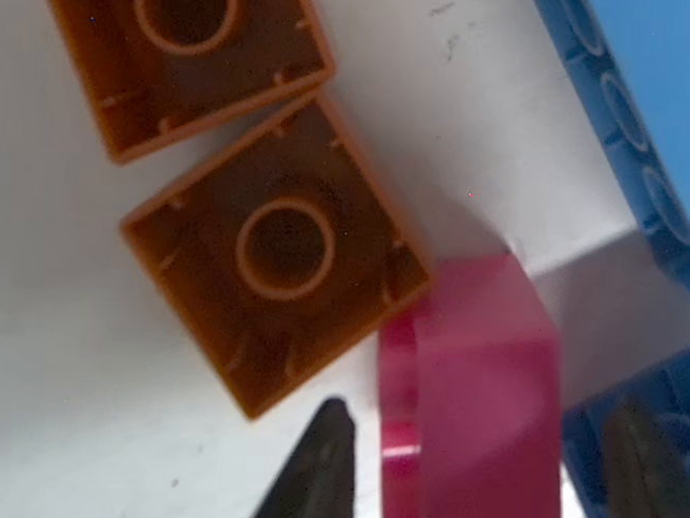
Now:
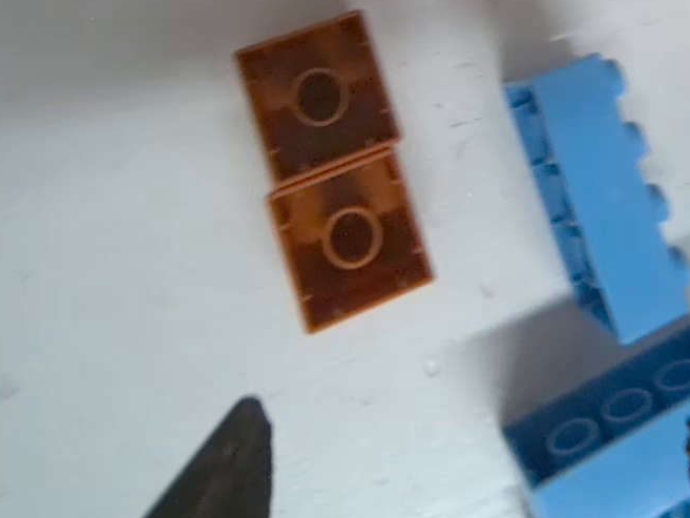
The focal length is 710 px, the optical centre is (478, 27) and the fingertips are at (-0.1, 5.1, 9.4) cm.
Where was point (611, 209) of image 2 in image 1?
out of view
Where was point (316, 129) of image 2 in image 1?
[187, 59]
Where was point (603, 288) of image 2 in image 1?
out of view
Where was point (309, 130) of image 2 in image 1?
[174, 62]
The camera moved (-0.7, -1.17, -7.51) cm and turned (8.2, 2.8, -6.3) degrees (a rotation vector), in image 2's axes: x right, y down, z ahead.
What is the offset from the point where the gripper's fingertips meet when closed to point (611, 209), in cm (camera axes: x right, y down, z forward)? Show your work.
Match in image 1: out of view, so can't triangulate
Depth by eye: about 17.2 cm
Right of the camera: about 3.2 cm
Down from the camera: about 4.1 cm
Offset = (right, down, depth) - fingertips = (3.2, 4.1, 17.2) - (-0.1, 5.1, 9.4) = (3.3, -1.0, 7.8) cm
Between the fingers? no
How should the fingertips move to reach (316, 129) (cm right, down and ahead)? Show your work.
Match in image 1: (187, 59)
Lens distortion: small
Without the rotation = (187, 59) rotated by (-8.2, -2.8, 6.3) degrees = (134, 128)
Disparity in x = 134 - 316 = -182 px
Pixels from centre = 134 - 478 = -344 px
Depth = (focal length * move right - pixels from centre * move ahead) / disparity = (710 * (-0.7) - (-344) * (-7.51)) / (-182) = (-497 - 2583.44) / (-182) = -3080.44 / (-182) = 16.9 cm
Right of the camera = (x - centre x) * depth / focal length = (316 - 478) * 16.9 / 710 = -3.9 cm
Down from the camera = (y - centre y) * depth / focal length = (129 - 27) * 16.9 / 710 = 2.4 cm
Offset = (right, down, depth) - fingertips = (-3.9, 2.4, 16.9) - (-0.1, 5.1, 9.4) = (-3.8, -2.7, 7.5) cm
Between the fingers? no
